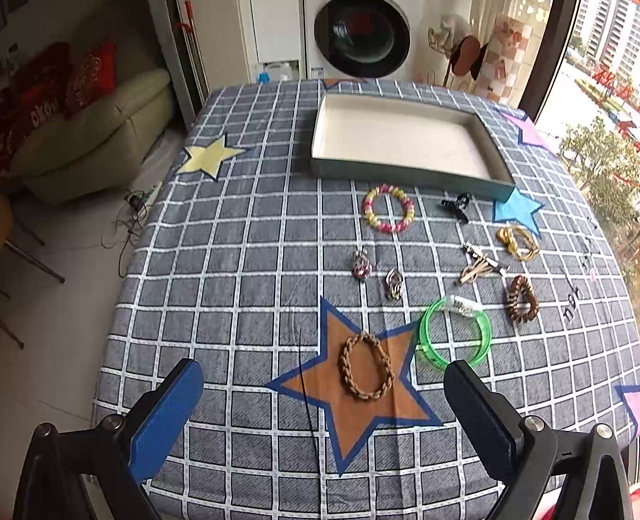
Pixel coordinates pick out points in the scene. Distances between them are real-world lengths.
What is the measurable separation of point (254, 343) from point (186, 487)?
16.1 centimetres

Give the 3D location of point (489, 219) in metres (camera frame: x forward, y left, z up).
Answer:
(0.336, -0.226, 0.057)

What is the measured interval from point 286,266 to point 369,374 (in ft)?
0.45

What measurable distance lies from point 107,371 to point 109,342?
1.35 inches

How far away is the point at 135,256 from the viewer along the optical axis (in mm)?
312

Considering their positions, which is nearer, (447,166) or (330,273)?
(330,273)

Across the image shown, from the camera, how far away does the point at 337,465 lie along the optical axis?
0.648ft

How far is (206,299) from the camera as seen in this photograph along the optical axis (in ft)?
0.93

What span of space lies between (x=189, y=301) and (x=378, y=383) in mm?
207

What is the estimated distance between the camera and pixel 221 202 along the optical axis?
0.35m

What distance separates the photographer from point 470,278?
11.39 inches

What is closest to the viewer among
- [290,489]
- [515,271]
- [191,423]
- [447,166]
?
[290,489]

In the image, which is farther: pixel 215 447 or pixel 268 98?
pixel 268 98

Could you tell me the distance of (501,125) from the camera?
0.48 m

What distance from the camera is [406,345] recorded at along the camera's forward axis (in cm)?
25.4

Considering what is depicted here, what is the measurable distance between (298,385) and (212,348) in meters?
0.09

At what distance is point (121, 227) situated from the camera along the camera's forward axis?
3.489ft

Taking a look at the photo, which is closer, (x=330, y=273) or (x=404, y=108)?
(x=330, y=273)

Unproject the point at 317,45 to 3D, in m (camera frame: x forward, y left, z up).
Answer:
(1.195, 0.013, 1.124)

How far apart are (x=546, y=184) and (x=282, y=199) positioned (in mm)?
454

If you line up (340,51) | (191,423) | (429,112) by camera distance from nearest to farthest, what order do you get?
(191,423) → (429,112) → (340,51)

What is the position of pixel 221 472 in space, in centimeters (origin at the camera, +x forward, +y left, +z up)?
(19.2, 8.8, -18.6)

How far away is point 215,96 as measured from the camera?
53.5cm
